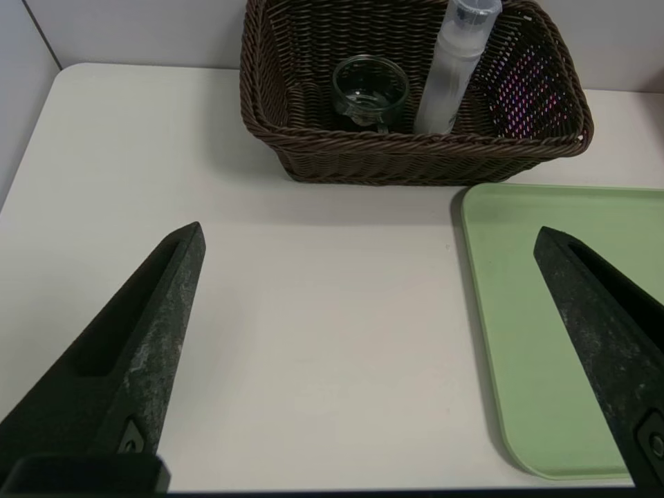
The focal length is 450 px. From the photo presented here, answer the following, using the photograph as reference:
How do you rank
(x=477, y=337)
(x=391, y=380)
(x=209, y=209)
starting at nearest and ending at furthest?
(x=391, y=380) → (x=477, y=337) → (x=209, y=209)

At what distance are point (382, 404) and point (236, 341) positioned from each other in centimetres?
12.6

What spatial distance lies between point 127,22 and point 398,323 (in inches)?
16.38

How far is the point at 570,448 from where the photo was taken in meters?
0.34

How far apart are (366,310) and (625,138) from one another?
1.269 feet

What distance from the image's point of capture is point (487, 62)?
0.49m

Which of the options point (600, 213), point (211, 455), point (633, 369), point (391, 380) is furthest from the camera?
point (600, 213)

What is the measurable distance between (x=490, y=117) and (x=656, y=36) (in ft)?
0.67

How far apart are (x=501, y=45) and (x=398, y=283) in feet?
0.94

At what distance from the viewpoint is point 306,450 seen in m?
0.32

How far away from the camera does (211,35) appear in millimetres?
484

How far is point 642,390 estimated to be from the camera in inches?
3.04

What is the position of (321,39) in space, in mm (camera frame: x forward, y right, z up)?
(466, -11, 220)

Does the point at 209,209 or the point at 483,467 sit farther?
the point at 209,209

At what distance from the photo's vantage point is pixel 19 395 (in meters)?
0.33

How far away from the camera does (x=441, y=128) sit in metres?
0.43

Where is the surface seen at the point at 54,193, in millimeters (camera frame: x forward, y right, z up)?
(418, -260, 52)

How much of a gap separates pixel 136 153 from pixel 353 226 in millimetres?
231

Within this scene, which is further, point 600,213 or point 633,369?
point 600,213

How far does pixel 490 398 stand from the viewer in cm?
35.3

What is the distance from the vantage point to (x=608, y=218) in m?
0.45

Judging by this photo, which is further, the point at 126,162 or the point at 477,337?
the point at 126,162

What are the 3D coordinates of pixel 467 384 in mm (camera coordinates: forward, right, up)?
(357, 110, -109)
